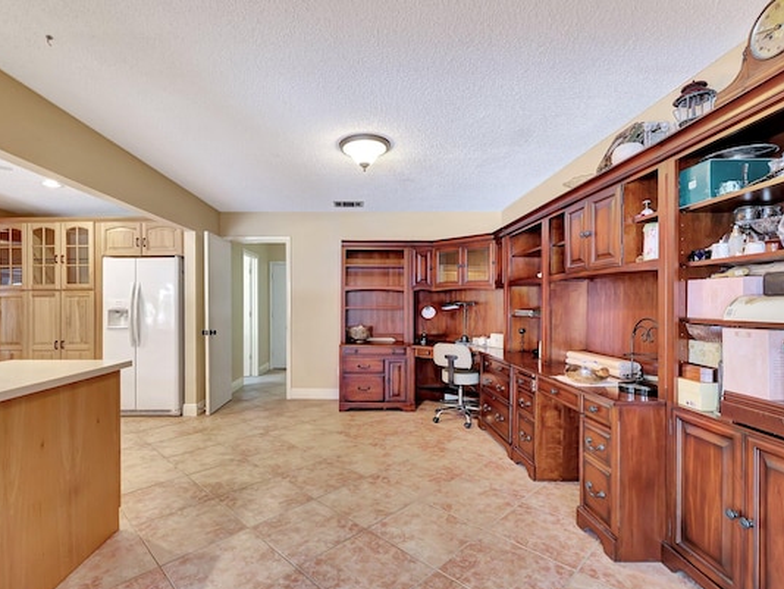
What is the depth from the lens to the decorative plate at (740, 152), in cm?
154.5
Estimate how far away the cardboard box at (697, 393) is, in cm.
162.4
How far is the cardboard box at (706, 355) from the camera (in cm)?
165.3
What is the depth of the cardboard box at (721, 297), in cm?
156.3
